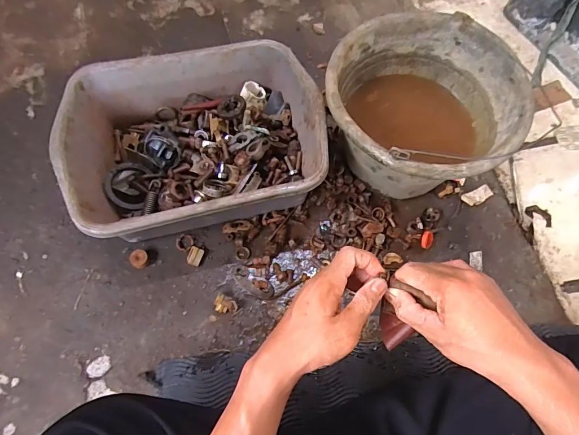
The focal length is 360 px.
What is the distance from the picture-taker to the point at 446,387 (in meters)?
0.42

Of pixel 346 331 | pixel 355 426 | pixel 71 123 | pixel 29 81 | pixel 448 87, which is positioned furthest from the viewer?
pixel 29 81

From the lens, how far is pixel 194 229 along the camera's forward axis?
55.3cm

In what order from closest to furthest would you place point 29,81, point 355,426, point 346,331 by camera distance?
point 346,331, point 355,426, point 29,81

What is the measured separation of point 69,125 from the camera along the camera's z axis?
1.599 ft

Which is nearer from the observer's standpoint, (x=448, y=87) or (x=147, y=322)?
(x=147, y=322)

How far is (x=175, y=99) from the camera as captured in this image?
58.1cm

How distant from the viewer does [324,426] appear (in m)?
0.43

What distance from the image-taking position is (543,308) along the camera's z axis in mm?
516

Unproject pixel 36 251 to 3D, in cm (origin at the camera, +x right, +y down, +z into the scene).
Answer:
(-36.9, 5.1, 53.3)

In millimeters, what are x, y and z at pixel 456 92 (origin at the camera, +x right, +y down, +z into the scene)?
(252, -186, 558)

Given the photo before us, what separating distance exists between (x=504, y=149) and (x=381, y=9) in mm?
468

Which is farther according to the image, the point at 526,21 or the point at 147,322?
the point at 526,21

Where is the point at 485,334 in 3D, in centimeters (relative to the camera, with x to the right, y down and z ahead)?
(15.4, 9.3, 28.1)

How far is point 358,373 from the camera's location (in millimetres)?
478

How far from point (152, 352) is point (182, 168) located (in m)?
0.26

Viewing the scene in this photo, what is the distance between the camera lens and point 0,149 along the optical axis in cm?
58.3

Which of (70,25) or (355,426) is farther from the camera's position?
(70,25)

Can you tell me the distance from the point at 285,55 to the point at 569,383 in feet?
1.67

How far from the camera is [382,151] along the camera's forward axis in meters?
0.43

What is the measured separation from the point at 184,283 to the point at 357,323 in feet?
1.00

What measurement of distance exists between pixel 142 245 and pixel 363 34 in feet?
1.40

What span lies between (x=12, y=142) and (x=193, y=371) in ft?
1.52
